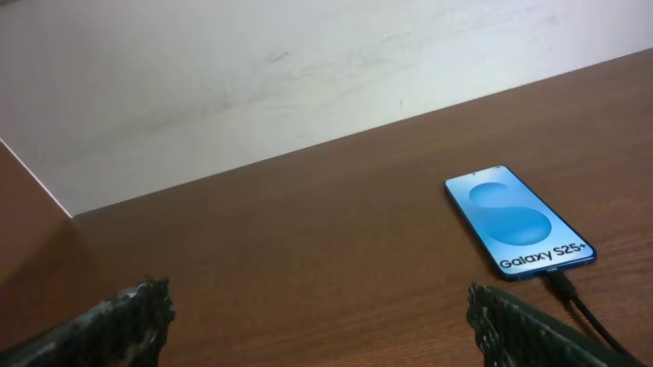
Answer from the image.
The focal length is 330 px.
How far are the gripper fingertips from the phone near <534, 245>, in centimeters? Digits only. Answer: 26
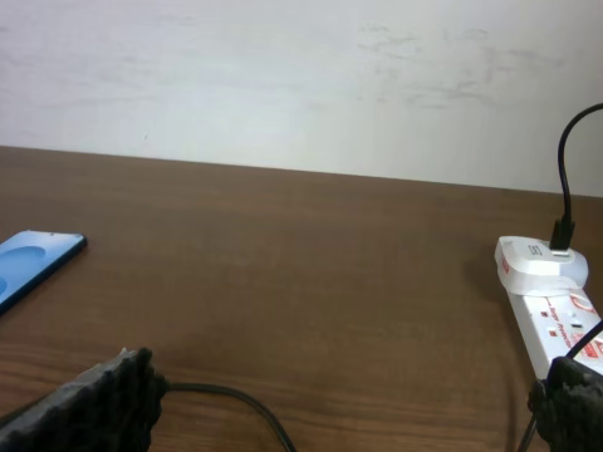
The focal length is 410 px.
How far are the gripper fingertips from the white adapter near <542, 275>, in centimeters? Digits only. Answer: 30
